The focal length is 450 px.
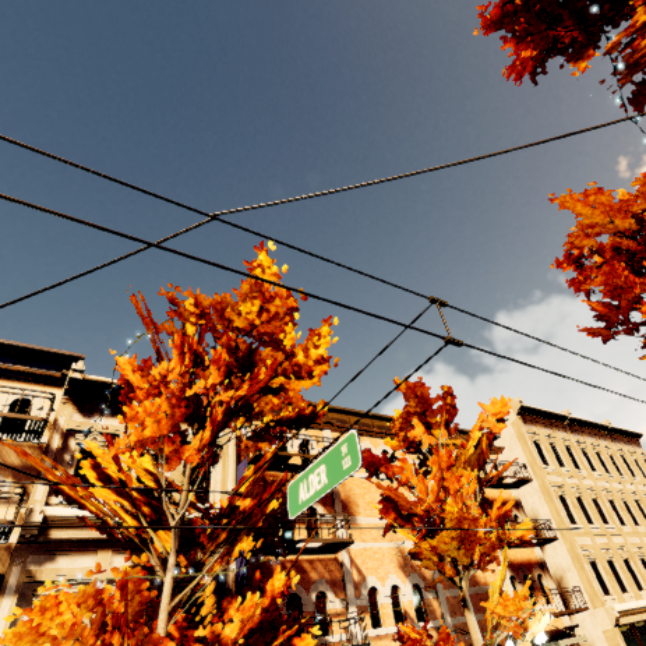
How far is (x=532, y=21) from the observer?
15.0 ft

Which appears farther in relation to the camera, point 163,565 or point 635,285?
point 163,565

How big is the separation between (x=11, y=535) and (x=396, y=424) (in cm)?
1088

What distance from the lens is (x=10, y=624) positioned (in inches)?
438

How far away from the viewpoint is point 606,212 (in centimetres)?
926

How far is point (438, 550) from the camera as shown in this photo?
1254 cm

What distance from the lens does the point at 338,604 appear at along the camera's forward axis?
15074 mm

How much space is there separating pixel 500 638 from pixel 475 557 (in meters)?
1.83

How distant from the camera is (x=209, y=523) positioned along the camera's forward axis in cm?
1167

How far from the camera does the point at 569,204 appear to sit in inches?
370

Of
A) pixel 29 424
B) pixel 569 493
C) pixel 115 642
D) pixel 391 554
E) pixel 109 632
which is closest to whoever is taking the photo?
pixel 115 642

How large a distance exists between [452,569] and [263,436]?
655 centimetres

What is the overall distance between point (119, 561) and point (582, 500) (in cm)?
2278

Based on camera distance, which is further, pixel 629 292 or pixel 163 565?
pixel 163 565

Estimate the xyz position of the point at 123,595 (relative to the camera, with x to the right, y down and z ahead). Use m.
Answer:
(-3.05, 4.19, 7.78)

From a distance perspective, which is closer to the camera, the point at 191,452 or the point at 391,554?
the point at 191,452

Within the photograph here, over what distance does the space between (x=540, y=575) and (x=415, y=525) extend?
11.1m

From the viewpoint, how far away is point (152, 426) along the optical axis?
9818mm

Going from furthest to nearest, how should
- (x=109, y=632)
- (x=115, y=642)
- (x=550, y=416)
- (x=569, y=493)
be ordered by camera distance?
(x=550, y=416) → (x=569, y=493) → (x=109, y=632) → (x=115, y=642)

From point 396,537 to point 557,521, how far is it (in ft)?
32.8

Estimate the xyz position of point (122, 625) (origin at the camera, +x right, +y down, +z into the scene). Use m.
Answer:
(-3.06, 4.64, 7.80)

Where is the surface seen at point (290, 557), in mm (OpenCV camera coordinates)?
(-907, 7358, 15211)

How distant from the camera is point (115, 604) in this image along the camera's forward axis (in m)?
7.48
